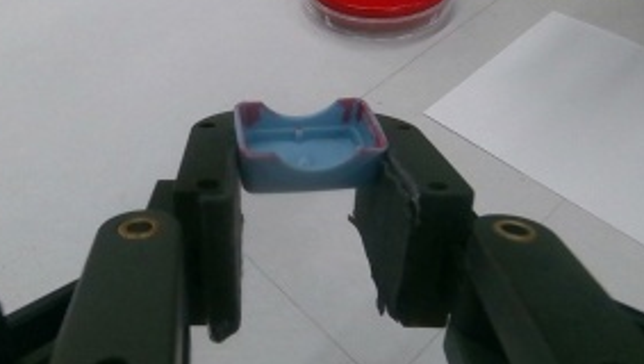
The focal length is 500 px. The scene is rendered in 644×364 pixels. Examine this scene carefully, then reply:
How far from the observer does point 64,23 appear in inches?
10.65

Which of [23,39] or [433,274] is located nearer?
[433,274]

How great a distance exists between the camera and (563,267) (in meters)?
0.069

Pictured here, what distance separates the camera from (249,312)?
16.2 cm

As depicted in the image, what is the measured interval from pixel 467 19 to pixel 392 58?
0.166 feet

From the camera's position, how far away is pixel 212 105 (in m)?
0.227

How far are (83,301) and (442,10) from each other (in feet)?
0.820

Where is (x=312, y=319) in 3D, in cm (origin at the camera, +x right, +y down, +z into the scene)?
(-0.3, 4.5, 16.1)

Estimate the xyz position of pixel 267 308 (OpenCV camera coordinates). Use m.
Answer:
(-0.019, 0.042, 0.163)

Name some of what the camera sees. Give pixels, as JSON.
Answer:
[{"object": "small blue cap", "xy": [308, 146]}]

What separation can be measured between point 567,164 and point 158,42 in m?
0.202

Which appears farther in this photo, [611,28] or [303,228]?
[611,28]

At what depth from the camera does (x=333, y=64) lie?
244 mm

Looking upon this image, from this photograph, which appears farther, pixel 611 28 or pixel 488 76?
pixel 611 28

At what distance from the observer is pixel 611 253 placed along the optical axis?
0.179m

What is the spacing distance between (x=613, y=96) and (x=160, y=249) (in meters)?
0.223

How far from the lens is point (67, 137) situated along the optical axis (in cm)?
21.2

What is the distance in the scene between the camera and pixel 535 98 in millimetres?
229
